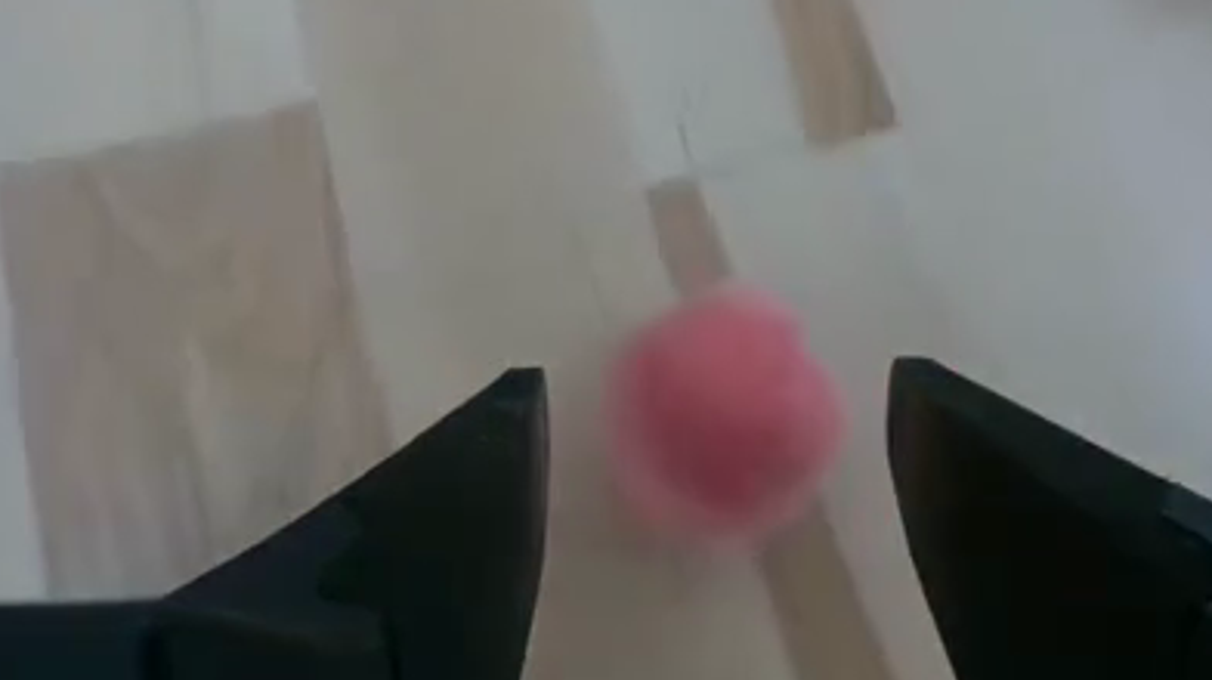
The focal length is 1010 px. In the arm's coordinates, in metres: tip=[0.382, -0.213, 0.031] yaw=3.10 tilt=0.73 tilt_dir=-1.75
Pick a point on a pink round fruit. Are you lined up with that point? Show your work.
Pink round fruit: pixel (725, 412)
Where the gripper would land if lowered straight down: (681, 441)
Offset right in the image ≈ 0.005 m
Offset up in the image ≈ 0.003 m
Image right, in the arm's axes = (cos(yaw), sin(yaw)) = (cos(3.10), sin(3.10)) = (-0.999, 0.042)
Image up, in the arm's axes = (-sin(yaw), cos(yaw)) = (-0.042, -0.999)
Move = offset right · image right + offset up · image up = 0.005 · (-0.999, 0.042) + 0.003 · (-0.042, -0.999) = (-0.005, -0.003) m
New position = tip + move = (0.382, -0.213) + (-0.005, -0.003) = (0.377, -0.216) m
Length of the move = √((-0.005)² + (-0.003)²) = 0.006 m
Lined up (within 0.02 m)? 0.006 < 0.02, so yes
